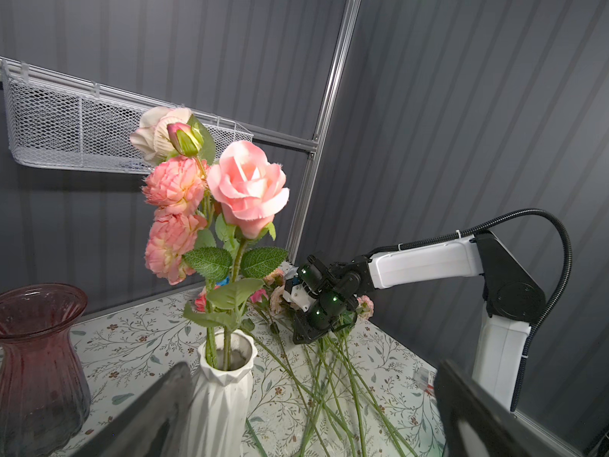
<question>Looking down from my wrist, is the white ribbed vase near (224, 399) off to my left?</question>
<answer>Yes</answer>
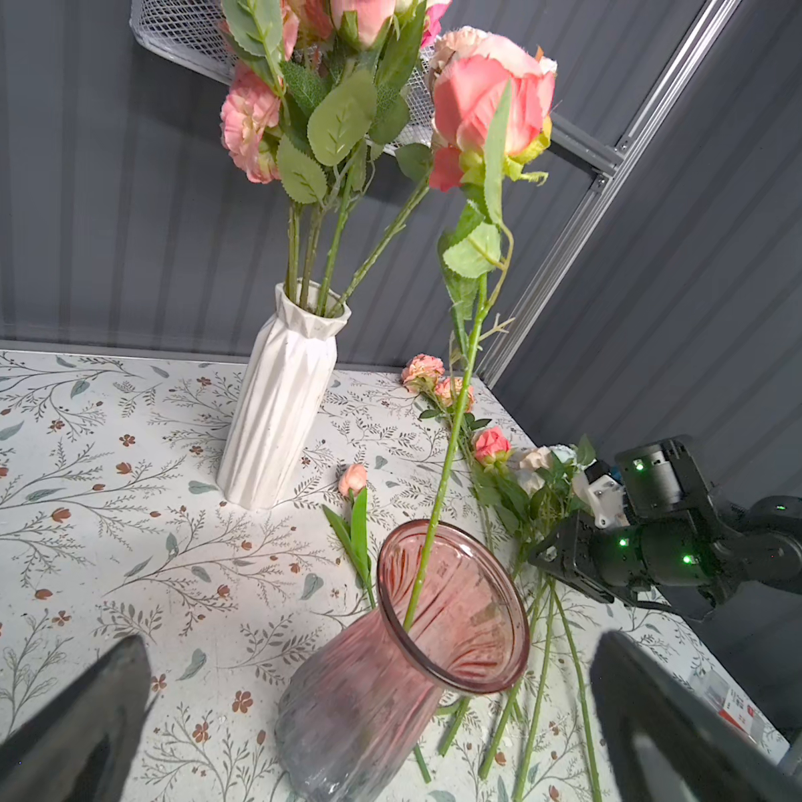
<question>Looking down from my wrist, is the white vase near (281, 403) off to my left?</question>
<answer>Yes</answer>
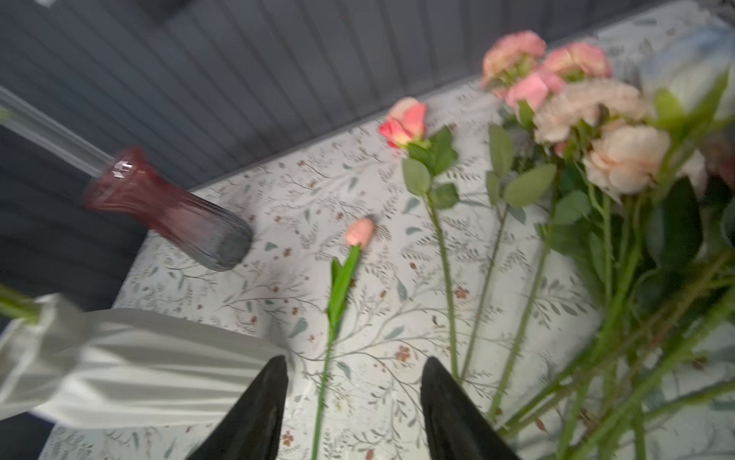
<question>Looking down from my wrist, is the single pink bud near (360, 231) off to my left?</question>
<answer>No</answer>
